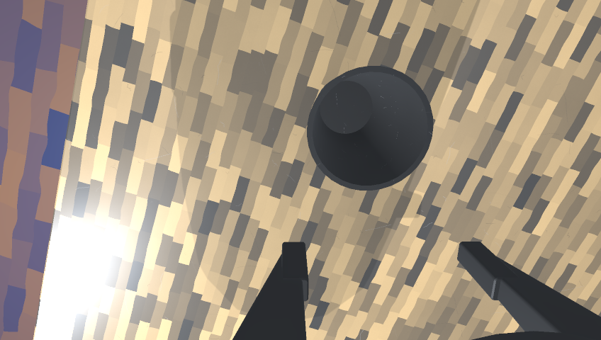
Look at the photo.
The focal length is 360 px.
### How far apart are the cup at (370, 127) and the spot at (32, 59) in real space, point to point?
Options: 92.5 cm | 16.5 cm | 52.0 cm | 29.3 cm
92.5 cm

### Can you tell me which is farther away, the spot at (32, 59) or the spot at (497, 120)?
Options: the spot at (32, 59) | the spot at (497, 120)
the spot at (32, 59)

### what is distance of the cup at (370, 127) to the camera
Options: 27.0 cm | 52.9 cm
27.0 cm

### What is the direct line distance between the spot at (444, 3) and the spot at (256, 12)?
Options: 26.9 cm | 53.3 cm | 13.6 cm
13.6 cm

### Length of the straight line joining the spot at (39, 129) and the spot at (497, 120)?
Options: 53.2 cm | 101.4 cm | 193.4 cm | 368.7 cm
101.4 cm

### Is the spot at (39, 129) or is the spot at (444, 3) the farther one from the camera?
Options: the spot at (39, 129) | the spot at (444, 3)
the spot at (39, 129)

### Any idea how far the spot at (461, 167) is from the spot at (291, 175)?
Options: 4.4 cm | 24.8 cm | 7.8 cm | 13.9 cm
13.9 cm

